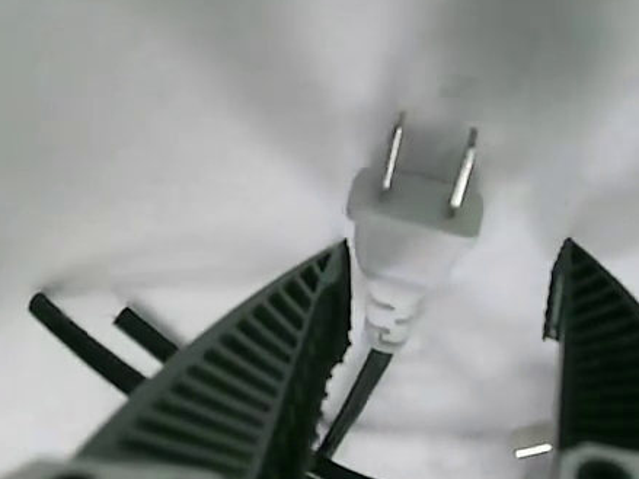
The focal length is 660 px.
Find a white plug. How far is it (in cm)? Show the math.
Position in the image: (417, 223)
Edge pixels: (351, 189), (454, 260)
Size in the image = √((454 − 351)² + (260 − 189)²) = 125 px
True size ≈ 2.3 cm
Distance from the camera = focal length × true size ÷ size in the image = 660 × 2.3 ÷ 125 = 12.1 cm
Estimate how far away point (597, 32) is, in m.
0.106
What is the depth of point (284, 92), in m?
0.123
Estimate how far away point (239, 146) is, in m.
0.131
